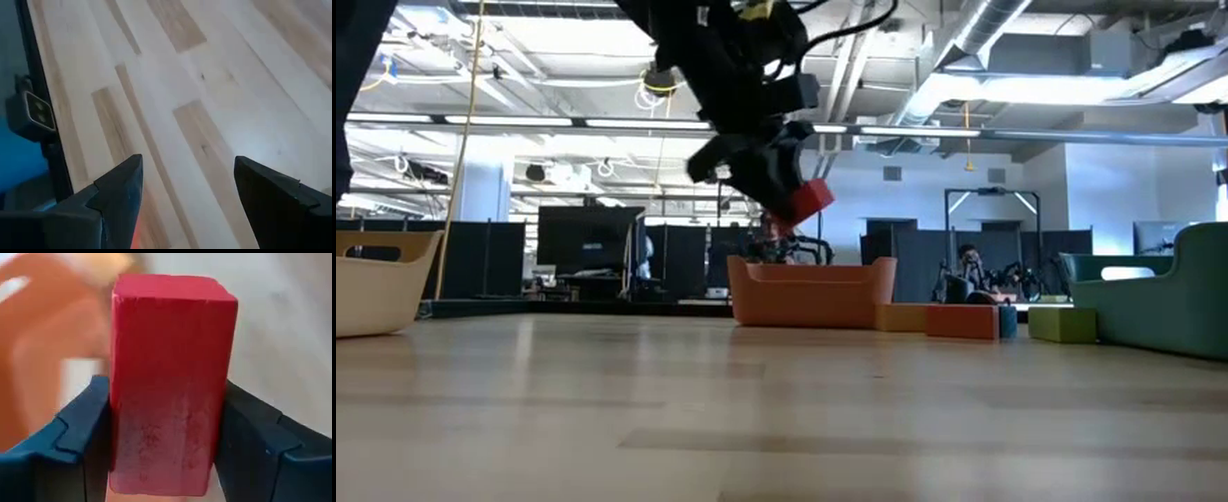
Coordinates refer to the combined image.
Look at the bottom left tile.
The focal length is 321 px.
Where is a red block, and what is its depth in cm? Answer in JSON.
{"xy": [170, 382], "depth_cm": 7.7}
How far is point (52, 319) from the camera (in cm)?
27.7
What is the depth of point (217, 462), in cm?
8.9
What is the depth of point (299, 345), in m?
0.198
